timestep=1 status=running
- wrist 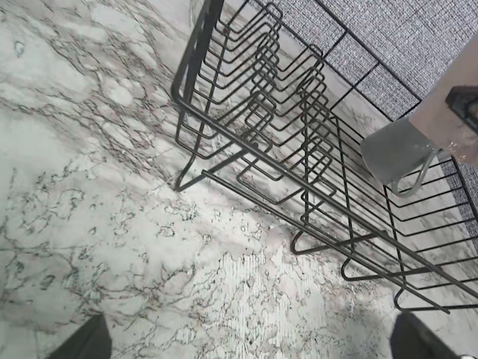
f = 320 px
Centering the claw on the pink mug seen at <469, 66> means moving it 8.6 inches to the right and 0.7 inches up.
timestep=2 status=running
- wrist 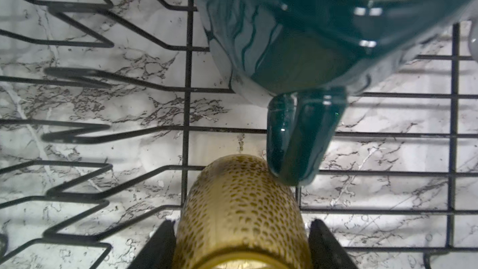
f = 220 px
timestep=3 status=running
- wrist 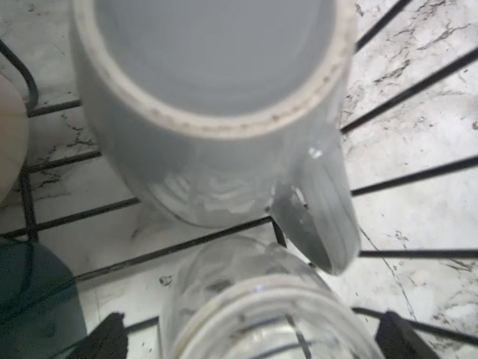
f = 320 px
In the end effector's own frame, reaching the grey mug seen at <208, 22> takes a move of 0.3 inches to the left, 3.2 inches up and 0.1 inches forward.
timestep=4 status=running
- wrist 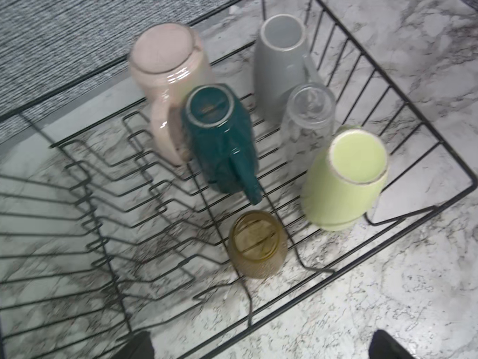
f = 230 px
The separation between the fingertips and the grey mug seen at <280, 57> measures 10.7 inches.
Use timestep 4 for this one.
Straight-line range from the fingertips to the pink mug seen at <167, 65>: 10.2 inches.
